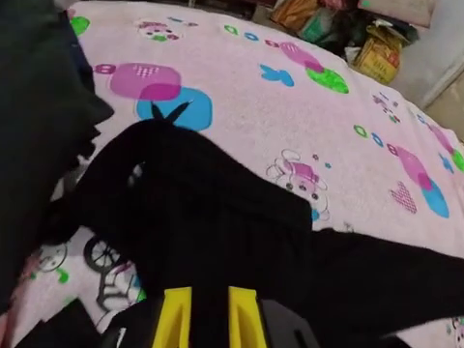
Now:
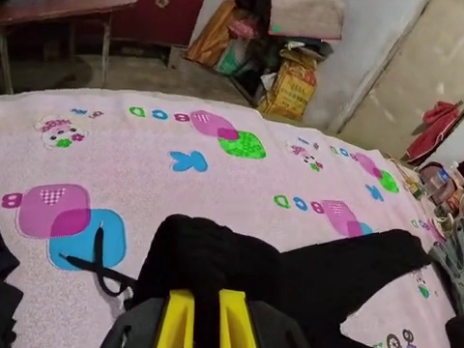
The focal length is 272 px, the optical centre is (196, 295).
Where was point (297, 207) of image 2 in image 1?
[374, 141]
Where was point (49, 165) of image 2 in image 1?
[144, 51]
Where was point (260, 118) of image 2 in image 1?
[346, 66]
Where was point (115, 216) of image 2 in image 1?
[204, 95]
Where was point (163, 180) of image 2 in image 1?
[252, 82]
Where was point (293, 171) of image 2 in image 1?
[372, 114]
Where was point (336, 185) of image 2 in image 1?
[411, 141]
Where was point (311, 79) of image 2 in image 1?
[395, 61]
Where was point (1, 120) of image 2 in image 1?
[98, 16]
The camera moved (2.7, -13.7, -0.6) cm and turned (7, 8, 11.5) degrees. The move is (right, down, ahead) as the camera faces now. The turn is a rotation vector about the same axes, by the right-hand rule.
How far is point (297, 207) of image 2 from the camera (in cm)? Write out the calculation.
Same point in image 1: (374, 141)
Lens distortion: too large to triangulate
Estimated depth: about 52.6 cm
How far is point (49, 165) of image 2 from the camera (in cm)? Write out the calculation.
Same point in image 1: (144, 51)
Lens distortion: too large to triangulate
Estimated depth: about 40.2 cm
